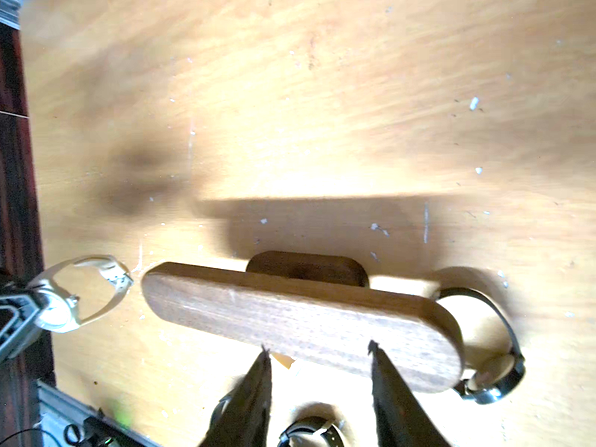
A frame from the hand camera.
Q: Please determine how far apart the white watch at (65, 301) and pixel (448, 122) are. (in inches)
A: 13.0 in
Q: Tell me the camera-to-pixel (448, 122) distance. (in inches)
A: 7.0 in
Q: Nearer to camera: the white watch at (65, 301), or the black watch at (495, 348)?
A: the black watch
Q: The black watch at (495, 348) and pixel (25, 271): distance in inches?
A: 32.2 in
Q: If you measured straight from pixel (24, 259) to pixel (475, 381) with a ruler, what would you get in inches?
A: 31.6 in
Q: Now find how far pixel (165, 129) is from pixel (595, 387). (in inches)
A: 18.1 in
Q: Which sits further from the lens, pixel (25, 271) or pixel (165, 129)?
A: pixel (25, 271)
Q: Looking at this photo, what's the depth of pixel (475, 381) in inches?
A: 6.6 in
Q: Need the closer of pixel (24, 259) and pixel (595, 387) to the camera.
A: pixel (595, 387)
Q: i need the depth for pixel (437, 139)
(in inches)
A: 7.2 in
